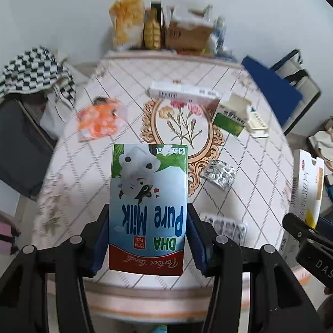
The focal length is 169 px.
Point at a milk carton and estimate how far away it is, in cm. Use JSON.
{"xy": [147, 210], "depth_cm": 9.4}
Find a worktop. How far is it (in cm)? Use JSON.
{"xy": [255, 169], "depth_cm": 33.9}
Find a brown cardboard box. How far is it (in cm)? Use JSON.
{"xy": [187, 34], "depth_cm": 54.9}
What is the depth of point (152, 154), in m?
0.100
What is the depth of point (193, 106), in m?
0.444
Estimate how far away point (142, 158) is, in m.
0.100
